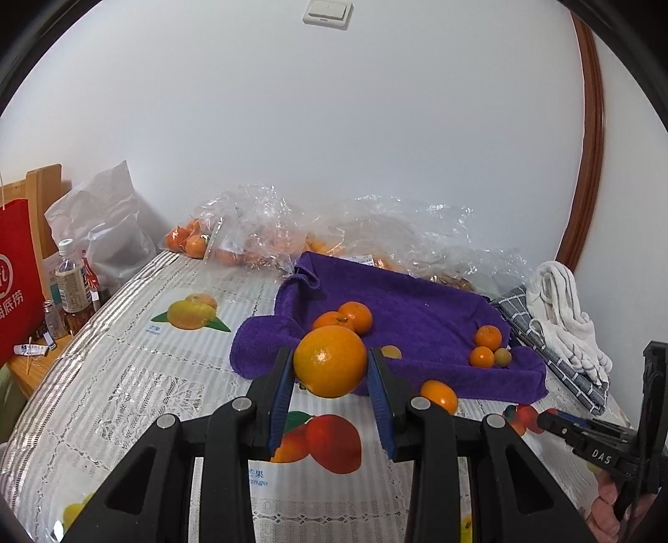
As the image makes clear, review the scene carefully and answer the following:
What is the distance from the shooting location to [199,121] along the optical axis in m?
0.375

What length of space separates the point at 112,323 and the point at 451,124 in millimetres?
633

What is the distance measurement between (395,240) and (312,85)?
336 millimetres

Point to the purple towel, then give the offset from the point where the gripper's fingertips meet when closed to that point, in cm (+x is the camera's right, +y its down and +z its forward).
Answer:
[418, 318], offset (12.7, 0.6, 22.3)

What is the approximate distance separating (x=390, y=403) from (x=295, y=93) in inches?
19.72

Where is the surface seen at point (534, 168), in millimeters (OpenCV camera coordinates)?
(507, -302, 431)

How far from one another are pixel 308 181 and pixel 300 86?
7.65 inches

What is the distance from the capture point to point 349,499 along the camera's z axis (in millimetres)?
126

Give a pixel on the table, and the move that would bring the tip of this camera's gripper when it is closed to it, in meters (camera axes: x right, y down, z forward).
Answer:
(125,368), offset (-0.174, 0.032, 0.029)

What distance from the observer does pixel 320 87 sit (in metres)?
0.365

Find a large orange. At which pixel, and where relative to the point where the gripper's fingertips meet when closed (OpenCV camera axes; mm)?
(330, 361), offset (0, -4, -25)

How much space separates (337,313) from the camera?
0.250 m

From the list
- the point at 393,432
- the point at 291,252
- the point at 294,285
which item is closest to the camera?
the point at 393,432

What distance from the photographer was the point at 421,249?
0.445 m

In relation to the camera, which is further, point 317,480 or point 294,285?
point 294,285

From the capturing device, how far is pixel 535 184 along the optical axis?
1.478 feet

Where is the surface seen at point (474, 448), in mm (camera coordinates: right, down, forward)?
(46, 50, 61)

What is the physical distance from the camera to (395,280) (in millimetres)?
392

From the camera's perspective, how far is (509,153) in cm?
41.9

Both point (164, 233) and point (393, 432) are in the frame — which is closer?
point (393, 432)
